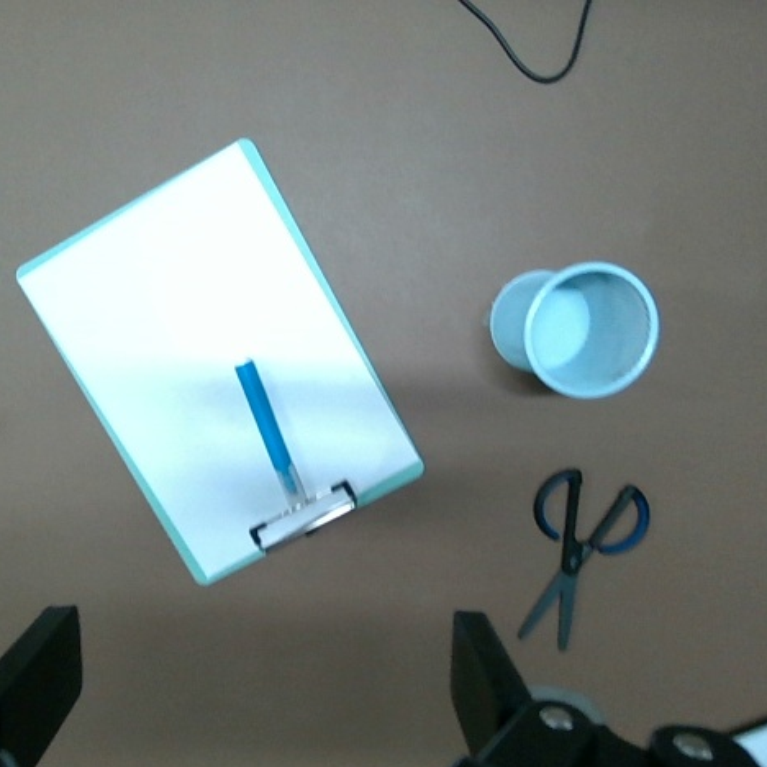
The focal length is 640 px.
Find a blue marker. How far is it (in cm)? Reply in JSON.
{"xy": [256, 397], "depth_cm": 51.2}
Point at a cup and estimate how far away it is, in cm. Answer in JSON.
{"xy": [577, 326], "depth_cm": 51.2}
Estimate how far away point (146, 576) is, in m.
0.557
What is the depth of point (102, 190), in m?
0.508
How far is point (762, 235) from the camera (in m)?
0.506
